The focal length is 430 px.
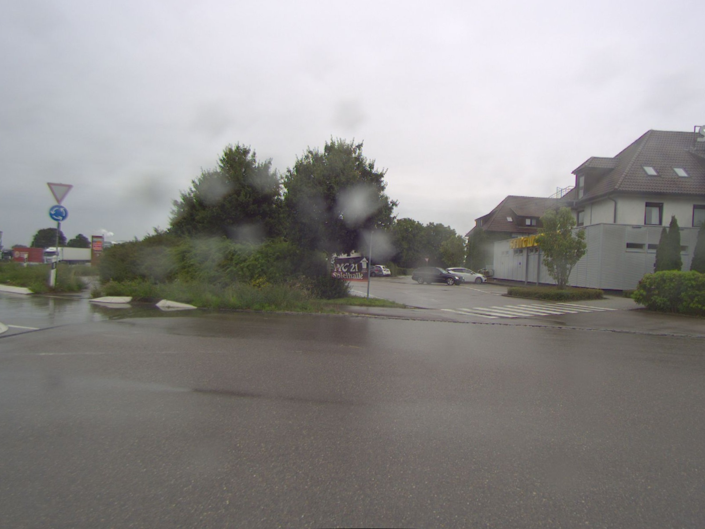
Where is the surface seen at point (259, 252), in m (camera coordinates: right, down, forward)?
(-3.99, -0.48, 18.82)

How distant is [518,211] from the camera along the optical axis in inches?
2360

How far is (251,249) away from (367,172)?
229 inches

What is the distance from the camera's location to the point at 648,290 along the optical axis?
1575 cm

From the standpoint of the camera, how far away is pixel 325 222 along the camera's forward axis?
1704 centimetres

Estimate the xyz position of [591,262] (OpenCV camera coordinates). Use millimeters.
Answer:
(13721, -141, 24480)

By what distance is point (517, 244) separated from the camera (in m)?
36.9

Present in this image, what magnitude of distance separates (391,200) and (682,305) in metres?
10.9

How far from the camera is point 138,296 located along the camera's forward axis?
13.9 metres

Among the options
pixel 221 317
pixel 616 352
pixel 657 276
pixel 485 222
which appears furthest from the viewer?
pixel 485 222

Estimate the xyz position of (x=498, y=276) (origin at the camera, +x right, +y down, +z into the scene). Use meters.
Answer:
(14.49, 1.17, 42.58)

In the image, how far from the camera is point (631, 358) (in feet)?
22.5

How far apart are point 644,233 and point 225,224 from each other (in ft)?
74.6

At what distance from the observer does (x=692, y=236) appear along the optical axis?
21.5 meters

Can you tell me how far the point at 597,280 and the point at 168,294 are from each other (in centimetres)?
2201

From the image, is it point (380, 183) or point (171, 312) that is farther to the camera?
point (380, 183)

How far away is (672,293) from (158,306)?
17684 millimetres

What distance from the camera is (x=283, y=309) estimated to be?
12.7 m

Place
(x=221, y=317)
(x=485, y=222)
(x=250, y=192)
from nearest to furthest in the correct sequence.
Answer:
(x=221, y=317) → (x=250, y=192) → (x=485, y=222)

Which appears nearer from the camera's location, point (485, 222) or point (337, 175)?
point (337, 175)

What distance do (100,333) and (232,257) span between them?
34.2 ft

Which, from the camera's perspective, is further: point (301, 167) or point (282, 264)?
point (282, 264)

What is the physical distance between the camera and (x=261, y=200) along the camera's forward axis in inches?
811
